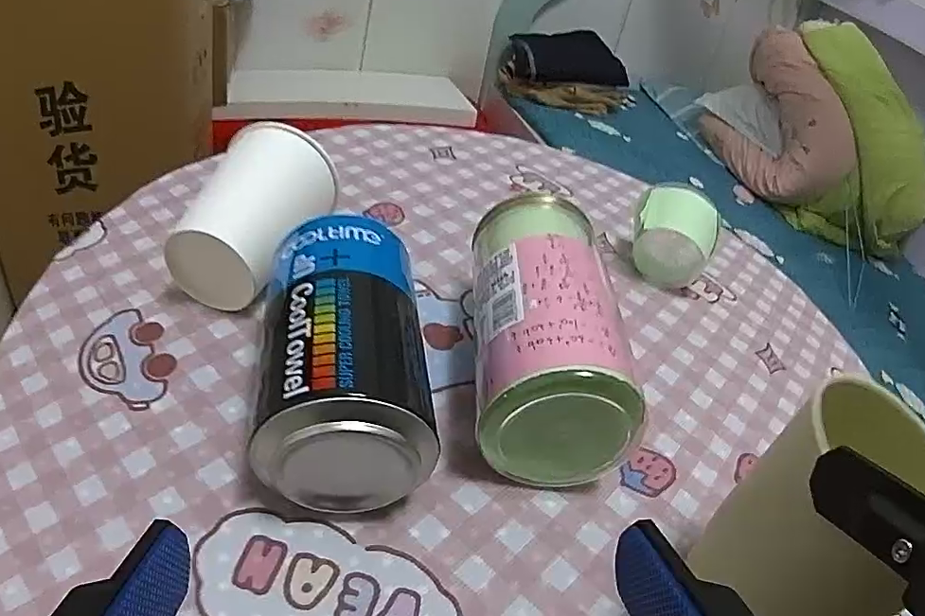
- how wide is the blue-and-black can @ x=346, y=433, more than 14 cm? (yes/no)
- No
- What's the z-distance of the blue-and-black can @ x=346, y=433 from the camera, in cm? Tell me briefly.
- From the lens, the blue-and-black can @ x=346, y=433 is about 17.8 cm away.
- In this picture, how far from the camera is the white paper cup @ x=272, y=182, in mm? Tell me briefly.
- In camera coordinates, the white paper cup @ x=272, y=182 has a depth of 278 mm.
